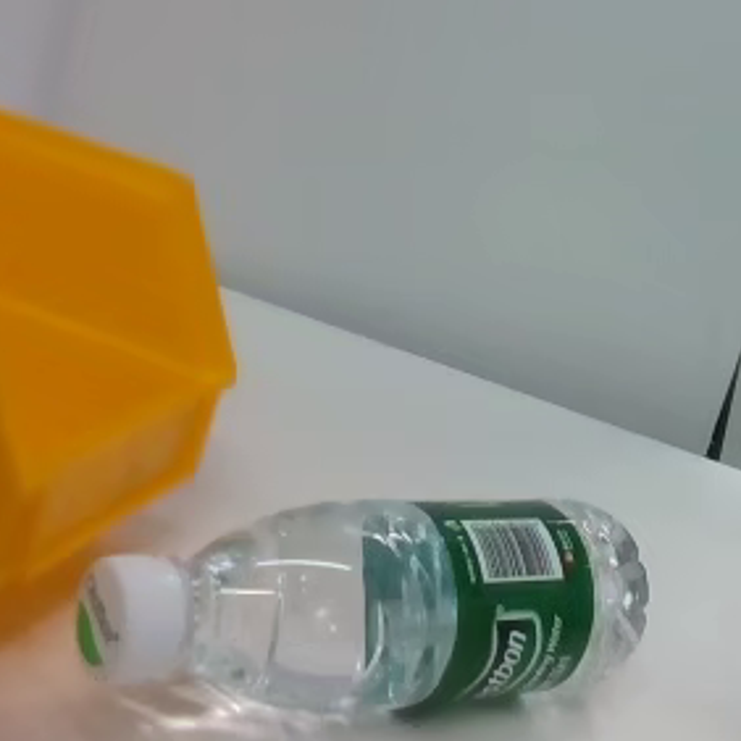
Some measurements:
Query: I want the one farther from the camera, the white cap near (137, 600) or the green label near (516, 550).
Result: the green label
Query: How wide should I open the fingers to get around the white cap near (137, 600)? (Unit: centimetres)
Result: 3.0 centimetres
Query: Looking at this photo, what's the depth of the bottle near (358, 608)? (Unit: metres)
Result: 0.443 metres
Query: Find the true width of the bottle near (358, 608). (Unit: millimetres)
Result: 58 millimetres
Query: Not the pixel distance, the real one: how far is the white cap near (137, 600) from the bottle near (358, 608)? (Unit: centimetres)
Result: 6.3 centimetres
